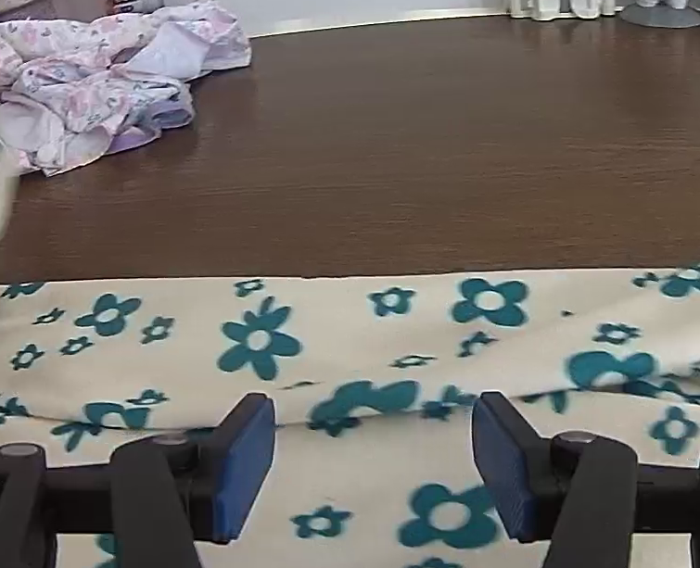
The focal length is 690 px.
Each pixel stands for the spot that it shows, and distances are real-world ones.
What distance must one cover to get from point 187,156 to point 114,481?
0.378 metres

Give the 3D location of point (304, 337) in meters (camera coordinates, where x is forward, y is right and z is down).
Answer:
(0.240, -0.016, 0.019)

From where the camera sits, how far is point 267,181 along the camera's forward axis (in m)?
0.383

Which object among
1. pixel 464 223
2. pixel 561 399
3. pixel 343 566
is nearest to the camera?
pixel 343 566

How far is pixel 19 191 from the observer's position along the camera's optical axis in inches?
17.21

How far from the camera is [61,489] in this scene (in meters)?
0.083

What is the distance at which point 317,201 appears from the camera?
35.3cm

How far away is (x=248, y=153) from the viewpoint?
1.391 ft

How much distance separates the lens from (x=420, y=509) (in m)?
0.172

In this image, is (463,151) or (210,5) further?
(210,5)

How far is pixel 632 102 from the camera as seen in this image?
40.6cm

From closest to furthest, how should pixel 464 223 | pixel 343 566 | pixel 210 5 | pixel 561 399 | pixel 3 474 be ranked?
1. pixel 3 474
2. pixel 343 566
3. pixel 561 399
4. pixel 464 223
5. pixel 210 5

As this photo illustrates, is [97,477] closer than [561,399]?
Yes

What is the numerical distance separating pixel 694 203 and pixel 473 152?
0.422 ft

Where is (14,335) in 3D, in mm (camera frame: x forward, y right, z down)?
(267, -141, 23)

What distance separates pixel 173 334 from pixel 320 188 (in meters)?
0.142

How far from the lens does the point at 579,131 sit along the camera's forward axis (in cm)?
38.0

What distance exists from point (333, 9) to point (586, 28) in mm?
267

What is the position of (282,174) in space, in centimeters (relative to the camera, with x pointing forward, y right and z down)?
(38.7, -3.8, -6.1)

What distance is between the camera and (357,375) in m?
0.205

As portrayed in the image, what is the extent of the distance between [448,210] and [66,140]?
28.8 centimetres

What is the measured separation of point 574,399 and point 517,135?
239mm
